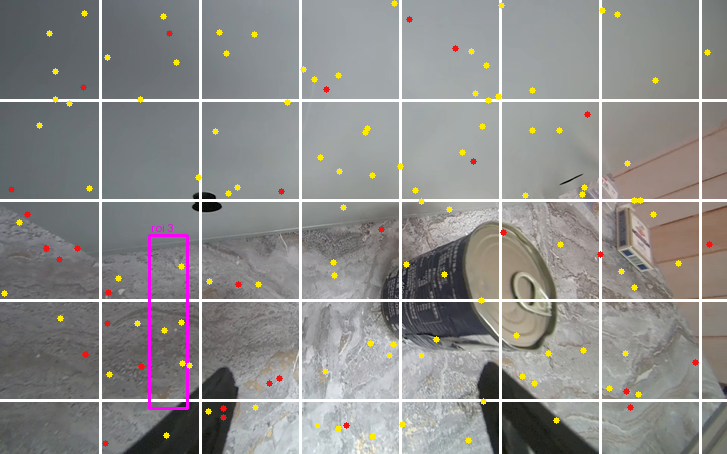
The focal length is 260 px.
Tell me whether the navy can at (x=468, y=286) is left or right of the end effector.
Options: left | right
right

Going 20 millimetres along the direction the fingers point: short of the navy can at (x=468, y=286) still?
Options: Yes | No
Yes

